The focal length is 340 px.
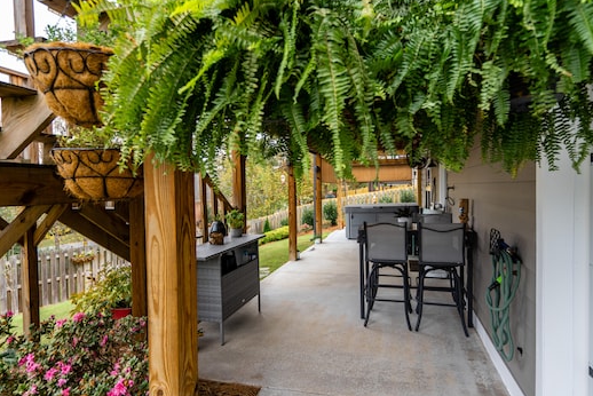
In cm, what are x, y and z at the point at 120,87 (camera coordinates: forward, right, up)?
(80, -40, 25)

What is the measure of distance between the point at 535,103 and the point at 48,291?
6.10m

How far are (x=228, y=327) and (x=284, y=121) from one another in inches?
128

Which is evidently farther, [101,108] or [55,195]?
[55,195]

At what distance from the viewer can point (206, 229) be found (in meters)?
4.37

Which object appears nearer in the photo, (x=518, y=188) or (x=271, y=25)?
(x=271, y=25)

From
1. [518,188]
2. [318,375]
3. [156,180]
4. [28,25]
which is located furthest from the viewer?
[318,375]

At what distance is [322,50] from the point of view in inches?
27.3

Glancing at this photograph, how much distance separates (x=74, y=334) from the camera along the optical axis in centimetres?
231

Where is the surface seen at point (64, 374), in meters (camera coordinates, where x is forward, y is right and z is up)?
(2.08, -1.32, -1.02)

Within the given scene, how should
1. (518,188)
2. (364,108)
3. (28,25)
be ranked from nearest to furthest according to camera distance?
(364,108) < (28,25) < (518,188)

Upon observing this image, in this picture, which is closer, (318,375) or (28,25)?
(28,25)

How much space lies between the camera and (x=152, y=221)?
1253 millimetres

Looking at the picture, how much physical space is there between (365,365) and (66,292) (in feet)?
15.2

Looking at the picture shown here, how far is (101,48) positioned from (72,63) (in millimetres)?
101

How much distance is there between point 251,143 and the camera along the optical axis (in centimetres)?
82

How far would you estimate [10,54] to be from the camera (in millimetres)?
1517

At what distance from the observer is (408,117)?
31.0 inches

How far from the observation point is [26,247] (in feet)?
10.5

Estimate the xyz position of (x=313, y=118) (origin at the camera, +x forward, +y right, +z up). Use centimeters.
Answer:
(78, 4, 18)

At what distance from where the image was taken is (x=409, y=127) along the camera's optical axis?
79 cm

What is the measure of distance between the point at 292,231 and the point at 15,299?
405 centimetres

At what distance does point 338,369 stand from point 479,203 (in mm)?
2106
